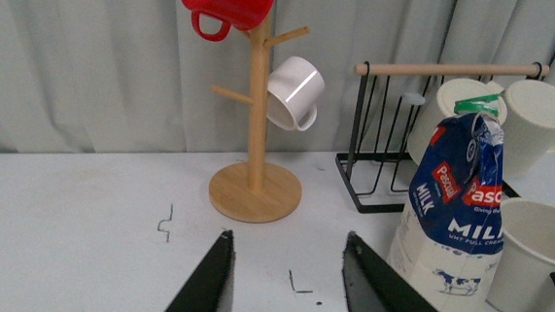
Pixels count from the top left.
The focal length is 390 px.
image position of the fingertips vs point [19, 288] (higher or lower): higher
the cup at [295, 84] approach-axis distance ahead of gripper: 37.2 cm
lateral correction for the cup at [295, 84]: right
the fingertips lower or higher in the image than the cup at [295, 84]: lower
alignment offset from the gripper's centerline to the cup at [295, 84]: right 5.1 cm, then down 9.4 cm
